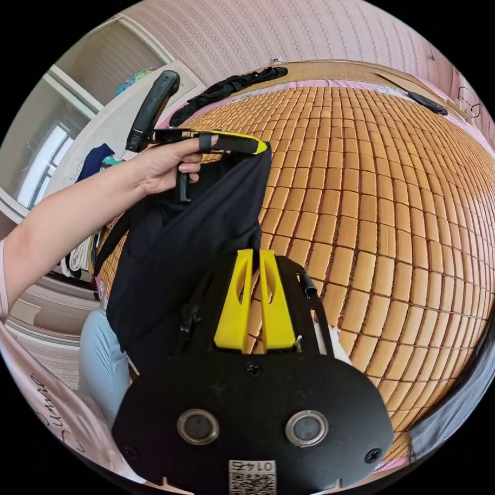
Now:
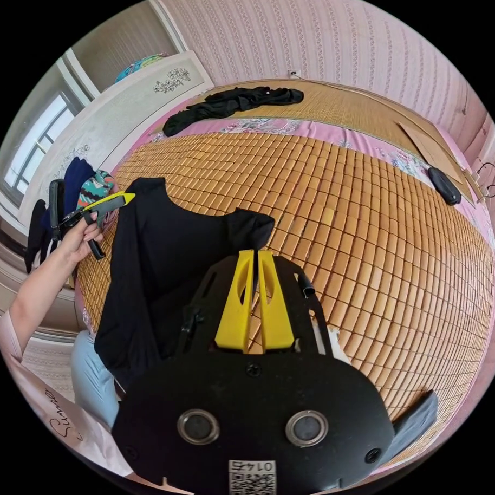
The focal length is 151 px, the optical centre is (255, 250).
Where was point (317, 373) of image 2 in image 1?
on the gripper
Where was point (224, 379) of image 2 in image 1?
on the gripper
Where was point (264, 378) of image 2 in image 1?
on the gripper
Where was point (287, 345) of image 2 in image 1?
on the gripper
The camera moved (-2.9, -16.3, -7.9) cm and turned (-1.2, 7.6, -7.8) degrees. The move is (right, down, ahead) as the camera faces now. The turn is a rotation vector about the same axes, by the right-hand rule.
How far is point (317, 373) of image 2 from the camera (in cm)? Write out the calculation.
Same point in image 1: it moves with the camera, so can't triangulate
Estimated depth ~ 4.1 cm
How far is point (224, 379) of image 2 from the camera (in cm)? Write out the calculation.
Same point in image 1: it moves with the camera, so can't triangulate
Estimated depth ~ 4.1 cm
